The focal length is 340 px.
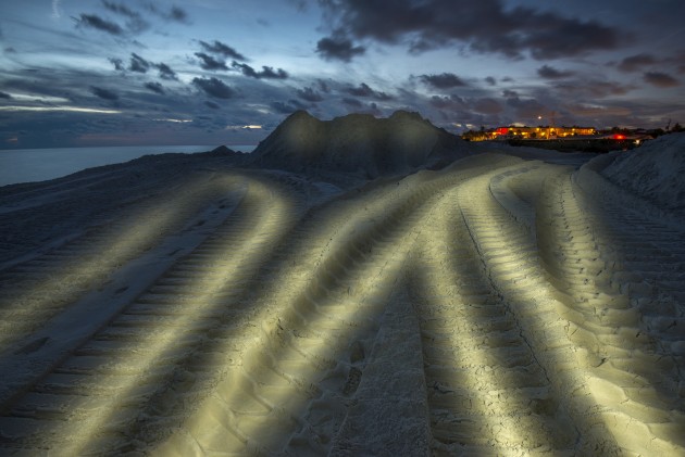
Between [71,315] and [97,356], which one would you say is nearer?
[97,356]

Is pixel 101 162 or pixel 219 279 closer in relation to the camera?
pixel 219 279

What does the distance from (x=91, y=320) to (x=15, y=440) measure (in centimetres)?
192

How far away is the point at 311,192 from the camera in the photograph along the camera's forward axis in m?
13.2

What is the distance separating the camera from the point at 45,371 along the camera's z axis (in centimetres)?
355

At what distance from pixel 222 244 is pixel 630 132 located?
88.5m

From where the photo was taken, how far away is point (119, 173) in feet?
64.8

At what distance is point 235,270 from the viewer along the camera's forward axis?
233 inches

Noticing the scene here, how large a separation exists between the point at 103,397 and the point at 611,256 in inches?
271

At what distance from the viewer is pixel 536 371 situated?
10.8 ft

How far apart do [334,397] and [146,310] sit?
2981mm

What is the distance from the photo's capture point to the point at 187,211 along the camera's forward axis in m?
10.2

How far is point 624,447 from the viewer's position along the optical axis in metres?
2.48

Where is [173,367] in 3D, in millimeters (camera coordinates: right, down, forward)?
(-1727, 1422, 3521)

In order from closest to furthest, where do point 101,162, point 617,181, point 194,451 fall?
point 194,451
point 617,181
point 101,162

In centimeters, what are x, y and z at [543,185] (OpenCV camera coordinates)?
(661, -143, 1135)

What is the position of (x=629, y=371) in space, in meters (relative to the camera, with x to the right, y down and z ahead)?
(2.61, 1.31, 3.13)

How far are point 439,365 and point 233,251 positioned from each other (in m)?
4.71

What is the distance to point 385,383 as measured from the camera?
10.8 ft

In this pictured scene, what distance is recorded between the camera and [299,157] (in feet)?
79.1

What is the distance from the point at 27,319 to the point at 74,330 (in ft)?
2.79

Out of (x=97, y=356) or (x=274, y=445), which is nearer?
(x=274, y=445)

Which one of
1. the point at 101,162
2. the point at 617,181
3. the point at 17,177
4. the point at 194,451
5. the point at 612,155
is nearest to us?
the point at 194,451
